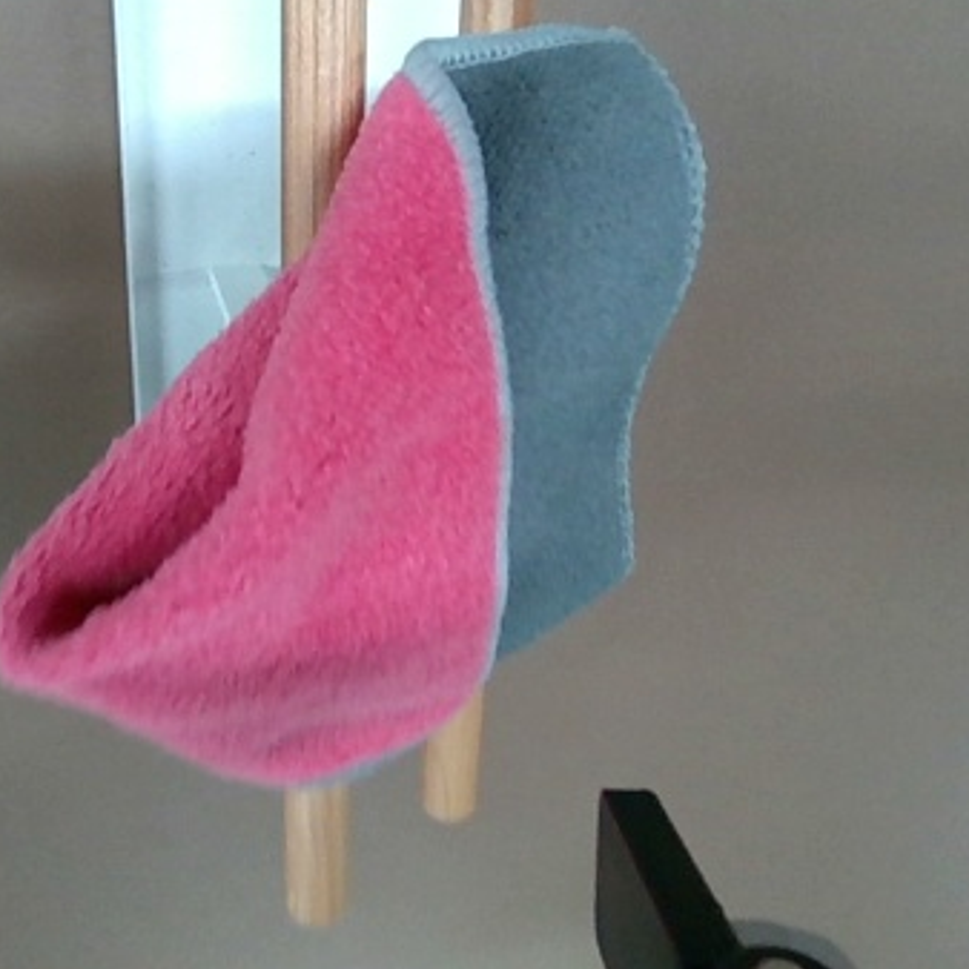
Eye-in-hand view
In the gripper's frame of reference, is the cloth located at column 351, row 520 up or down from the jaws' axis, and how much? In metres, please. up by 0.039m
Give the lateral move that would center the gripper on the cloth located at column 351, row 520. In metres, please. right by 0.011m
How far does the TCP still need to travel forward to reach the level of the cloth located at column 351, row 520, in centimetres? 2.0cm
